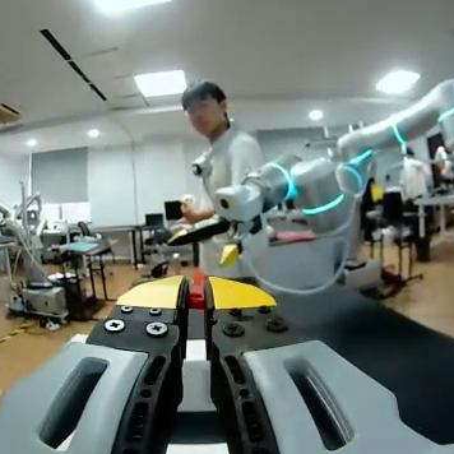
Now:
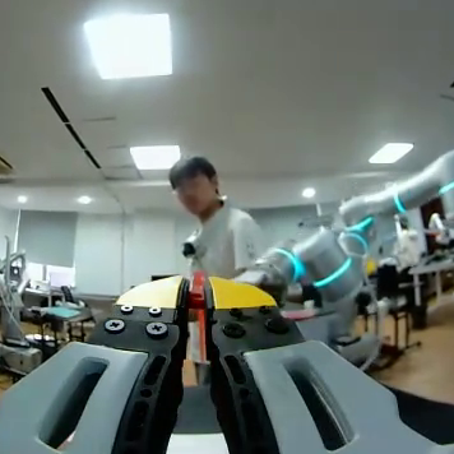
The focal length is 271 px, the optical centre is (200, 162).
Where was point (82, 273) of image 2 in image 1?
[97, 205]
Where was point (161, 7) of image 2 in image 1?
out of view
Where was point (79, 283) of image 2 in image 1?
[95, 216]
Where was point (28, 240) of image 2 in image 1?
[42, 181]
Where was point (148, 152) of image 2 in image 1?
[153, 79]
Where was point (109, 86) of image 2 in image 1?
[108, 19]
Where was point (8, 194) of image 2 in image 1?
[18, 140]
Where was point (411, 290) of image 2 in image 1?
[415, 220]
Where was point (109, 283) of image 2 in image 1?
[123, 211]
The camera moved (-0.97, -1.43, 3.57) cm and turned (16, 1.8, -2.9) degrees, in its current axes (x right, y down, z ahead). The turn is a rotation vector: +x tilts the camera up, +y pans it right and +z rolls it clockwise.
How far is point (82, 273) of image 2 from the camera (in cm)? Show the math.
Match in image 1: (97, 205)
Lens distortion: too large to triangulate
Depth ≈ 452.5 cm
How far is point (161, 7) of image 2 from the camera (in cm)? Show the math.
Match in image 1: out of view, so can't triangulate
Depth ≈ 151.3 cm
